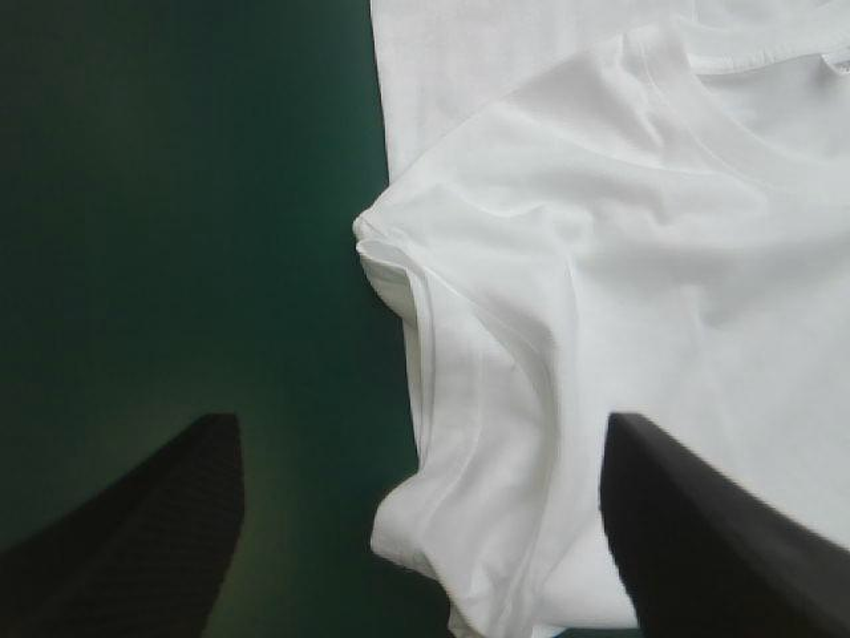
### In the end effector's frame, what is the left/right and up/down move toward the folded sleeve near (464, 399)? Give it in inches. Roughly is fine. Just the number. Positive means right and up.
1, -3

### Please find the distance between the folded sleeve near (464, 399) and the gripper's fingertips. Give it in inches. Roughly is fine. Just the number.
7

